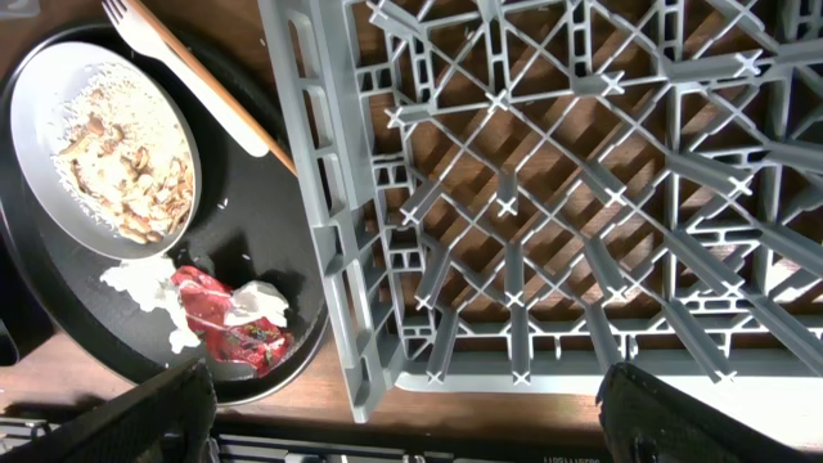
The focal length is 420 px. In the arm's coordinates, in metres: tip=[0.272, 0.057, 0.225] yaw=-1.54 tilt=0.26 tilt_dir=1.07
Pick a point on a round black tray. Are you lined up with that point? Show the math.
Round black tray: pixel (259, 226)
Spot straight below the gripper: (479, 190)
Error right in the picture ~ -0.188 m
Error up in the picture ~ -0.041 m
Picture right, in the arm's axes = (cos(yaw), sin(yaw)) = (cos(-1.54), sin(-1.54)) = (0.031, -1.000)
Picture up, in the arm's axes = (-sin(yaw), cos(yaw)) = (1.000, 0.031)
Move = error right * picture right + error up * picture up = -0.188 * (0.031, -1.000) + (-0.041) * (1.000, 0.031) = (-0.047, 0.187) m
Goal = tip + move = (0.272, 0.057) + (-0.047, 0.187) = (0.225, 0.244) m
Distance to move = sqrt((-0.047)**2 + 0.187**2) = 0.193 m
Lined up (within 0.02 m)? 0.193 >= 0.02, so no
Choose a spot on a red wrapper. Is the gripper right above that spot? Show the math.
Red wrapper: pixel (252, 342)
Spot straight below the gripper: (479, 190)
Error right in the picture ~ -0.197 m
Error up in the picture ~ -0.148 m
Picture right, in the arm's axes = (cos(yaw), sin(yaw)) = (cos(-1.54), sin(-1.54)) = (0.031, -1.000)
Picture up, in the arm's axes = (-sin(yaw), cos(yaw)) = (1.000, 0.031)
Move = error right * picture right + error up * picture up = -0.197 * (0.031, -1.000) + (-0.148) * (1.000, 0.031) = (-0.154, 0.192) m
Goal = tip + move = (0.272, 0.057) + (-0.154, 0.192) = (0.118, 0.249) m
Distance to move = sqrt((-0.154)**2 + 0.192**2) = 0.246 m
Lined up (within 0.02 m)? 0.246 >= 0.02, so no
